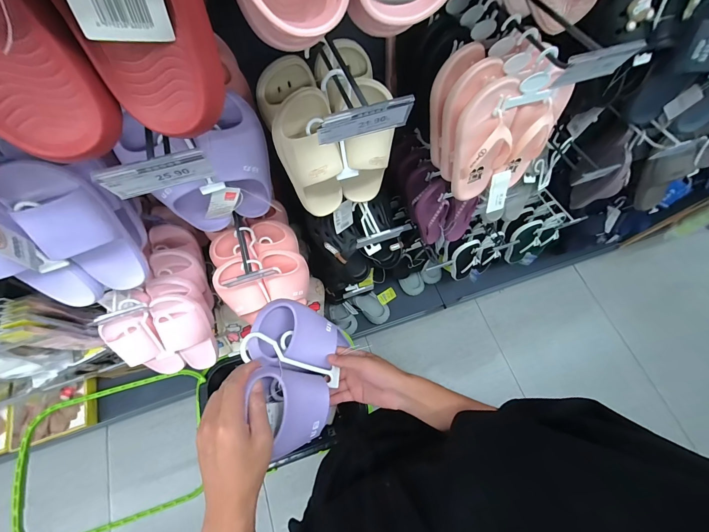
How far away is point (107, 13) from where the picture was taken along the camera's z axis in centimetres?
19.9

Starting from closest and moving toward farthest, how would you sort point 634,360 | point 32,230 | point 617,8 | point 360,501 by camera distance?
point 360,501 < point 32,230 < point 617,8 < point 634,360

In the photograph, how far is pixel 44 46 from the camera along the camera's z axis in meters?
0.21

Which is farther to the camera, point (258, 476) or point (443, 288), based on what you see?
point (443, 288)

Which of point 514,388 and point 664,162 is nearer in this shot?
point 664,162

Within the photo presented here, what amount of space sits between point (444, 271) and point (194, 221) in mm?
1137

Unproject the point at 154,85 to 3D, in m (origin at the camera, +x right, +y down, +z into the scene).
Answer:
(-0.163, -0.147, 0.244)

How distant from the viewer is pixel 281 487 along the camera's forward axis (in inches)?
49.55

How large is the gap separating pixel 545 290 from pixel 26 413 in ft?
8.04

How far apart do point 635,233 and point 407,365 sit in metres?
1.34

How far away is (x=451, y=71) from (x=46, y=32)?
0.50 metres

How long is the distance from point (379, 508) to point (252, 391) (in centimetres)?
18.3

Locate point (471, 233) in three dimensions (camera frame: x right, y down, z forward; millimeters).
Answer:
(458, -128, 1171)

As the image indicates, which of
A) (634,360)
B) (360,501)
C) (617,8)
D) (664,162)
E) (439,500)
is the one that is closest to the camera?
(439,500)

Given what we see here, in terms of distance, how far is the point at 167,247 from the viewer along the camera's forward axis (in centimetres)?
75.8

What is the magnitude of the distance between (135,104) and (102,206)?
0.29 metres

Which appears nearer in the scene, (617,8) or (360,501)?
(360,501)

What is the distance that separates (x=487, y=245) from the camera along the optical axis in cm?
110.9

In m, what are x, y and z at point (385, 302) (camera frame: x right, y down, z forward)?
(0.146, 0.172, 1.394)

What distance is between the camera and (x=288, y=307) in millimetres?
454

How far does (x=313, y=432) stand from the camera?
412mm

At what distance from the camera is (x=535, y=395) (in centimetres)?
143.7

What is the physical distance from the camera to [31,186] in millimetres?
398
